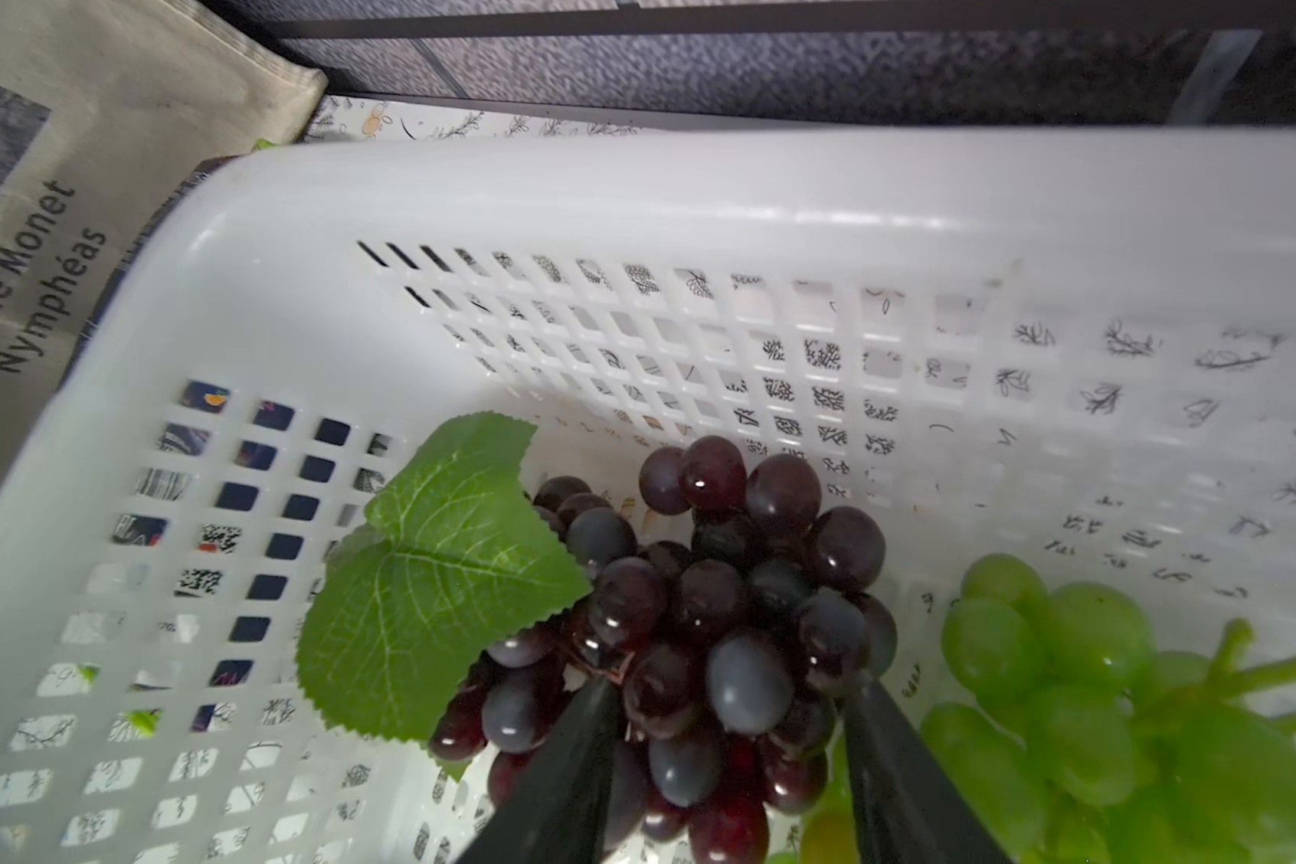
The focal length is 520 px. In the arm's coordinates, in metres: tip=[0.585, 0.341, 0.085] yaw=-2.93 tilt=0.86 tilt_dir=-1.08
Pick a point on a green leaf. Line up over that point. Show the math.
Green leaf: pixel (427, 582)
Spot straight below the gripper: (728, 700)
Error right in the picture ≈ -0.075 m
Error up in the picture ≈ 0.020 m
Picture right, in the arm's axes = (cos(yaw), sin(yaw)) = (cos(-2.93), sin(-2.93)) = (-0.978, -0.210)
Picture up, in the arm's axes = (-sin(yaw), cos(yaw)) = (0.210, -0.978)
Move = error right × picture right + error up × picture up = -0.075 × (-0.978, -0.210) + 0.020 × (0.210, -0.978) = (0.078, -0.004) m
Target = tip + move = (0.585, 0.341) + (0.078, -0.004) = (0.663, 0.337) m
Distance to move = √(0.078² + (-0.004)²) = 0.078 m
Lined up before the move (within 0.02 m)? 0.078 ≥ 0.02, so no
